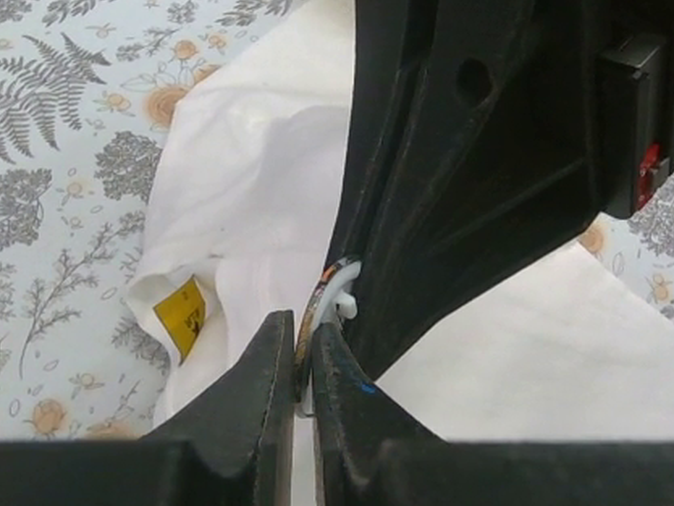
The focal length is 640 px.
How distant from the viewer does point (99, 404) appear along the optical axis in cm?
36.8

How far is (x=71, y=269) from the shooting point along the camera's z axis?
1.318 feet

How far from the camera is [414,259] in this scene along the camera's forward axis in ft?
0.501

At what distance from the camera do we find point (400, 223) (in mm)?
146

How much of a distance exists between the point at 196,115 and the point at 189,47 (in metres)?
0.068

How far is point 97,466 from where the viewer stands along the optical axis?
3.3cm

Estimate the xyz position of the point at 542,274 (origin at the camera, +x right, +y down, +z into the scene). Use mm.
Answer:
(148, 15, 464)

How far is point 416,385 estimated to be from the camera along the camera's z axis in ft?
1.345

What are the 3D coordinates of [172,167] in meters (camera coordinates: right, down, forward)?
(-0.117, -0.061, 0.447)

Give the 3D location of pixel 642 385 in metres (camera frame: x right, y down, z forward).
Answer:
(0.209, 0.091, 0.440)

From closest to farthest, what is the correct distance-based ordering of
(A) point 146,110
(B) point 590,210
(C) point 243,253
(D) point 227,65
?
(B) point 590,210 < (C) point 243,253 < (A) point 146,110 < (D) point 227,65

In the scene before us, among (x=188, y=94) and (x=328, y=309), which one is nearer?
(x=328, y=309)

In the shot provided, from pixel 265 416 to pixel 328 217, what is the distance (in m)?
0.366

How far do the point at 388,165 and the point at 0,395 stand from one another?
314 mm

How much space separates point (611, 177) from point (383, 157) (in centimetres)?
5.8

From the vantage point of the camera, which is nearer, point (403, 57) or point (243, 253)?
point (403, 57)

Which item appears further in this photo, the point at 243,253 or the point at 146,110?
the point at 146,110

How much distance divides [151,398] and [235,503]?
34.3cm

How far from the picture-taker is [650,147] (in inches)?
6.11

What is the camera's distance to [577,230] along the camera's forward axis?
6.65 inches

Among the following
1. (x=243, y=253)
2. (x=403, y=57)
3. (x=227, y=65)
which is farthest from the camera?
(x=227, y=65)

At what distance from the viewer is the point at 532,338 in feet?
1.445

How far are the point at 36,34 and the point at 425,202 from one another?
44.9 centimetres
